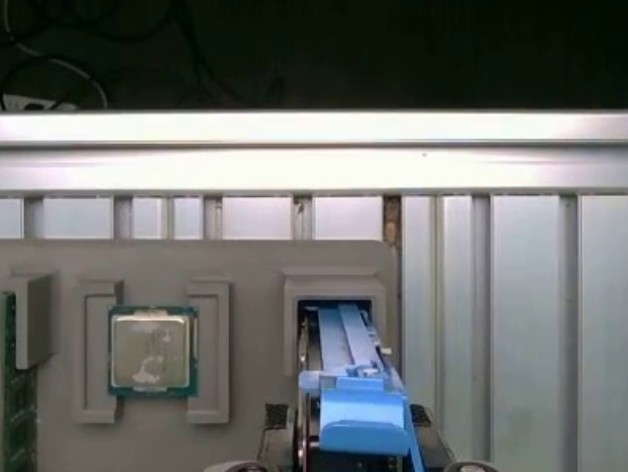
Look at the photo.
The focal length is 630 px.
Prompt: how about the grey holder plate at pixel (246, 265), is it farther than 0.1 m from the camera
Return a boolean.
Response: True

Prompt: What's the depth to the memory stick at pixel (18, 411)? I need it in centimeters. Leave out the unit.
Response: 25.9

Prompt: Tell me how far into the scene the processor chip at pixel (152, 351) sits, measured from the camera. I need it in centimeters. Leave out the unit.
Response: 26.0

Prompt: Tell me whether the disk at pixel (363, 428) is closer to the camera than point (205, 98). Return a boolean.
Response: True

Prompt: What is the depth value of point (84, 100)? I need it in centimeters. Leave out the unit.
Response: 109.6

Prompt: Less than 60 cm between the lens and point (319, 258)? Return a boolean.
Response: True

